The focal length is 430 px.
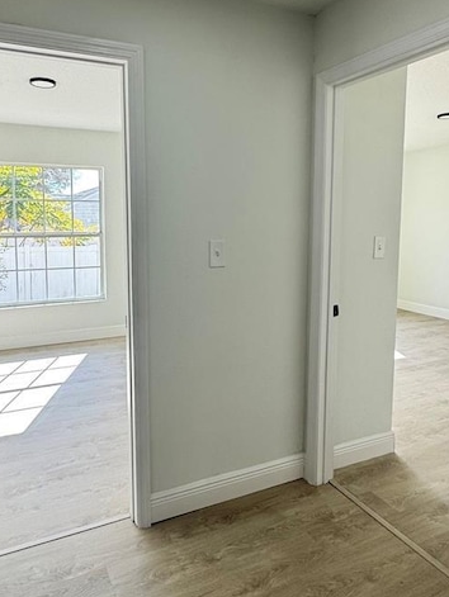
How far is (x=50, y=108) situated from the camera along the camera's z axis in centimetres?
390

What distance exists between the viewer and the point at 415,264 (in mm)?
7119

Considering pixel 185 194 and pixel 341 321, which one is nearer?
pixel 185 194

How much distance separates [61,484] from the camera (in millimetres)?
2463

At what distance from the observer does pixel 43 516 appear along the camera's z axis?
7.27 ft

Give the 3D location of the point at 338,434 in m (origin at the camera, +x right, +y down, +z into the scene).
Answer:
(0.66, 0.78, 2.72)

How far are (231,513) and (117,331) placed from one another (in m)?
3.59

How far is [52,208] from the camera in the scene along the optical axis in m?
5.00

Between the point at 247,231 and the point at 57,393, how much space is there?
95.8 inches

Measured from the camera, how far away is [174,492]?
2.23 meters

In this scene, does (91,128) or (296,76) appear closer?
(296,76)

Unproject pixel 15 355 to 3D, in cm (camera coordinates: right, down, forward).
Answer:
(-231, 60, 463)

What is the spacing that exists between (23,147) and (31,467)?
3.60m

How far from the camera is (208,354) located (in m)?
2.20

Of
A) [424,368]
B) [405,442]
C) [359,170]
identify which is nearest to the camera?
[359,170]

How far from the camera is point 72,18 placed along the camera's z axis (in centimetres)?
163

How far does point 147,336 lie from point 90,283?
12.0ft

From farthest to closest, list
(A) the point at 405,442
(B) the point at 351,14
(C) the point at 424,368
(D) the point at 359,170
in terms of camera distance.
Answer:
(C) the point at 424,368 > (A) the point at 405,442 > (D) the point at 359,170 > (B) the point at 351,14

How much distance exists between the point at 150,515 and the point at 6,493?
848mm

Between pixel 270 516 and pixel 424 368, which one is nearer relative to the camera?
pixel 270 516

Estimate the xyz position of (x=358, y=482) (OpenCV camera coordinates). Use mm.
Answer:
(734, 1011, 2607)

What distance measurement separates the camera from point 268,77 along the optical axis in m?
2.09

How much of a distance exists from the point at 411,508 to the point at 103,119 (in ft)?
14.1
